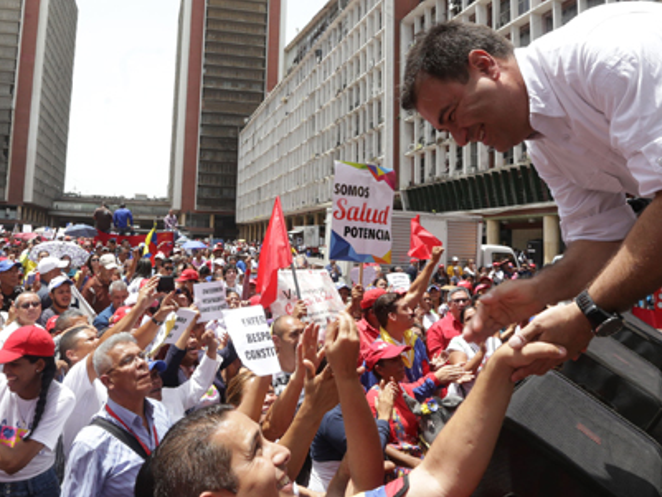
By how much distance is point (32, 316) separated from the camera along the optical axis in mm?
5451

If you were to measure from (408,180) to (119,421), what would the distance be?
41272 mm

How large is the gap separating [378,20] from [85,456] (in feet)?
159

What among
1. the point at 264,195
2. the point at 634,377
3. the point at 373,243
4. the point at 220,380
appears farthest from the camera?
the point at 264,195

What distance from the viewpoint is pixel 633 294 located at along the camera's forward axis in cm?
144

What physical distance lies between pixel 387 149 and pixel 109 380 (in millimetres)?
42459

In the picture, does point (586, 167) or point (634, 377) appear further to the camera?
point (634, 377)

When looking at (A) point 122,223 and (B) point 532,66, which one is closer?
(B) point 532,66

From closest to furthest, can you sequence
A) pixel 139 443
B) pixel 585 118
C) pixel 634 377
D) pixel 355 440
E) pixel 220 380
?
pixel 585 118
pixel 355 440
pixel 139 443
pixel 634 377
pixel 220 380

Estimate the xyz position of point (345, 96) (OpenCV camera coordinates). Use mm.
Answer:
(1303, -14057, 52844)

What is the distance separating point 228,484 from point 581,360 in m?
3.17

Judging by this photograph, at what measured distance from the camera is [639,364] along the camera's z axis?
4741mm

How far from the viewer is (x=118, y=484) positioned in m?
2.82

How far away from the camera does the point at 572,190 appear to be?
80.9 inches

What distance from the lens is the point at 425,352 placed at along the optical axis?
595cm

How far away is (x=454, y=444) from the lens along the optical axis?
1662mm

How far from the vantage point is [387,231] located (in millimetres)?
8245

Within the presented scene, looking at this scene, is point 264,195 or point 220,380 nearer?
point 220,380

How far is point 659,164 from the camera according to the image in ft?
4.52

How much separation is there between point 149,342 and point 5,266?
3.69 m

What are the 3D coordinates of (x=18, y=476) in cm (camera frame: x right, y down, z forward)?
(-184, 134, 332)

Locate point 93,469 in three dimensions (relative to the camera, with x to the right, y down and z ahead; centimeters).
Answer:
(-117, 108, 278)

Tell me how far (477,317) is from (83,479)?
81.6 inches
